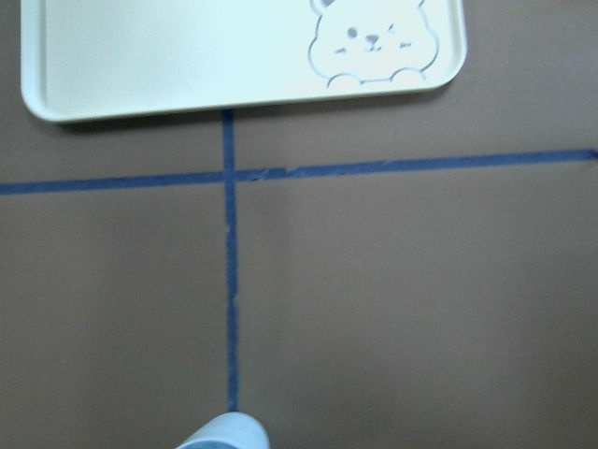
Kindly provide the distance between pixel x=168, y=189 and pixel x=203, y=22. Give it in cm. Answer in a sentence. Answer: The 3D distance between pixel x=168, y=189 and pixel x=203, y=22 comes to 15.2cm.
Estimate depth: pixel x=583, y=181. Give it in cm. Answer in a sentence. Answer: The z-distance from the camera to pixel x=583, y=181 is 36.3cm.
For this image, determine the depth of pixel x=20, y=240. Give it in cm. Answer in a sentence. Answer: The estimated depth of pixel x=20, y=240 from the camera is 37.1cm.
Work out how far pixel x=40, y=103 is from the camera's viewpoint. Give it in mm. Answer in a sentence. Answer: Pixel x=40, y=103 lies at roughly 378mm from the camera.
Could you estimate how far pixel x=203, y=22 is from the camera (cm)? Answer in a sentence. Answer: In camera coordinates, pixel x=203, y=22 has a depth of 38.5cm.
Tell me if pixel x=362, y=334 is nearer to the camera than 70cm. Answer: Yes
